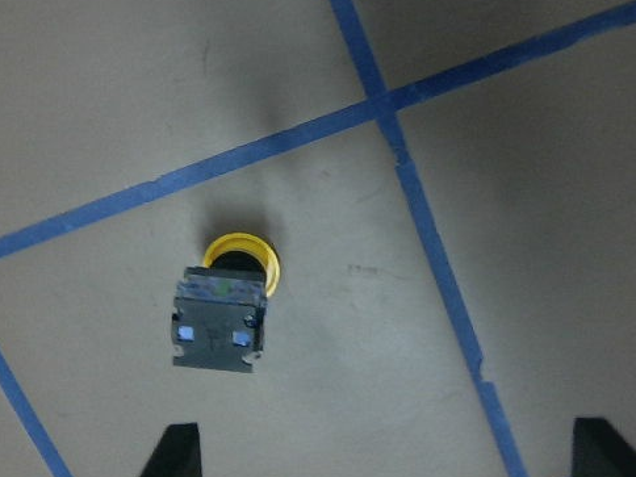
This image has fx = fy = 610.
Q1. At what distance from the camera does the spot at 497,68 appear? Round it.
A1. 28 cm

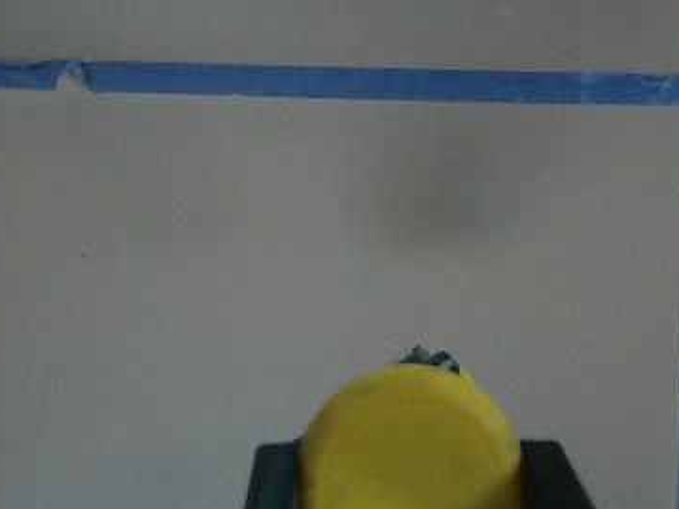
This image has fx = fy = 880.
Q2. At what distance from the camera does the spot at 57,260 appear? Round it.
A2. 28 cm

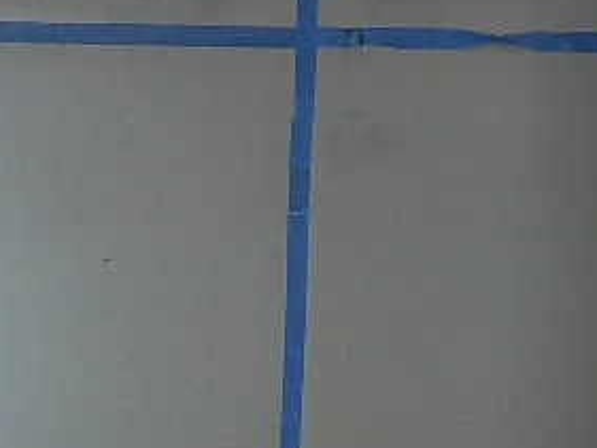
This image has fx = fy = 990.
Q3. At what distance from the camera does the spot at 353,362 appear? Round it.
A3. 50 cm

